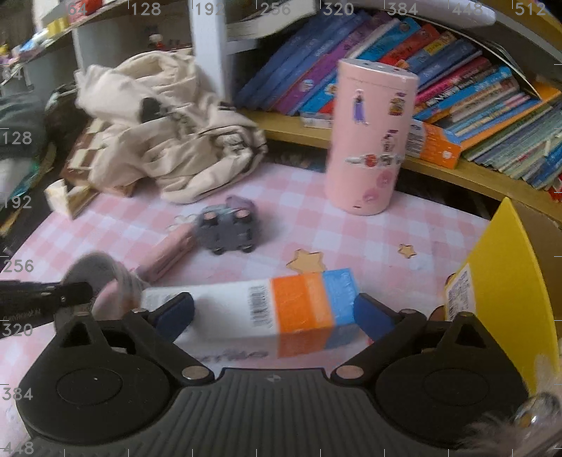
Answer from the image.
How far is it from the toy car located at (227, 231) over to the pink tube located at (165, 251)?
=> 61 millimetres
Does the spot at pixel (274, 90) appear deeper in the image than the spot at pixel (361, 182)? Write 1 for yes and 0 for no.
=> 1
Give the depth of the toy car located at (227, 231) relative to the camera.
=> 235 millimetres
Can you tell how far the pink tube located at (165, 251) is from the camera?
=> 228 millimetres
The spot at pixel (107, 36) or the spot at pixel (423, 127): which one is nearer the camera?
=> the spot at pixel (423, 127)
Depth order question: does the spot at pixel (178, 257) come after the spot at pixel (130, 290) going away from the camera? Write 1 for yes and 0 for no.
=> 1
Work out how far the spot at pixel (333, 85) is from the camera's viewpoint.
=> 339 millimetres
